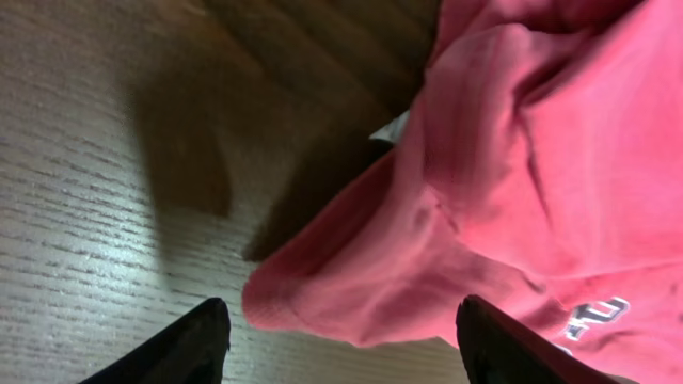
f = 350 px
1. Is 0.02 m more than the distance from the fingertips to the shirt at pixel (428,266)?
nope
